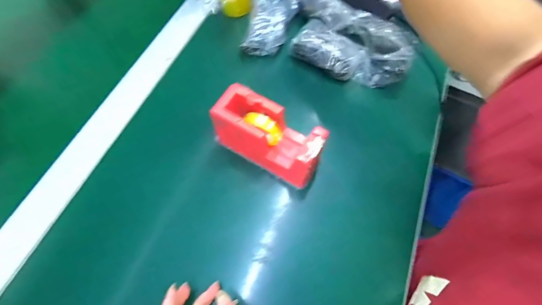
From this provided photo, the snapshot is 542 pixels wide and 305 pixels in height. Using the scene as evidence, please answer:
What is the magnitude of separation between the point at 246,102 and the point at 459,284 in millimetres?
260

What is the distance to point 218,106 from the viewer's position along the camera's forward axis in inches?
12.78

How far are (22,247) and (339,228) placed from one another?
37.1 cm

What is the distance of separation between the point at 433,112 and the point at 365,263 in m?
0.226

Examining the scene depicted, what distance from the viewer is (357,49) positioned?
415mm

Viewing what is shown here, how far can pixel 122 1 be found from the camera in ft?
2.509

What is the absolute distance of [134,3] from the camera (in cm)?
78.2

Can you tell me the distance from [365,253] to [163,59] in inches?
16.23

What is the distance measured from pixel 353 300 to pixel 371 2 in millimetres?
356

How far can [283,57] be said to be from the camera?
17.85 inches

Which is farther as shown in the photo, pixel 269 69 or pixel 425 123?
pixel 269 69

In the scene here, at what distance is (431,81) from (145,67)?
0.428 metres

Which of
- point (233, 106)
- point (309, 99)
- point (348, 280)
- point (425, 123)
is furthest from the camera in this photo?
point (309, 99)

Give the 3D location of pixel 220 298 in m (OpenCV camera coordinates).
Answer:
(-0.045, 0.131, 0.267)

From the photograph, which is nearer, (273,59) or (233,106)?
(233,106)

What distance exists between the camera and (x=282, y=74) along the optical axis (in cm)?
46.5

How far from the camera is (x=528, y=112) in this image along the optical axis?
0.204 meters

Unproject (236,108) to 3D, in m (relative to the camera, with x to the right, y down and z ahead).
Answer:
(-0.039, -0.050, 0.324)

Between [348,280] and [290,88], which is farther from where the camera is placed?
[290,88]

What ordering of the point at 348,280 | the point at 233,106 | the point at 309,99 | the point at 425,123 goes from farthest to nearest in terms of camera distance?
the point at 309,99, the point at 425,123, the point at 348,280, the point at 233,106

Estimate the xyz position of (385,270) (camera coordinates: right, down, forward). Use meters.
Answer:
(0.138, 0.141, 0.350)

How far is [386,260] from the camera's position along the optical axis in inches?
13.89

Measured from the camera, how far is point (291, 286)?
1.168 ft
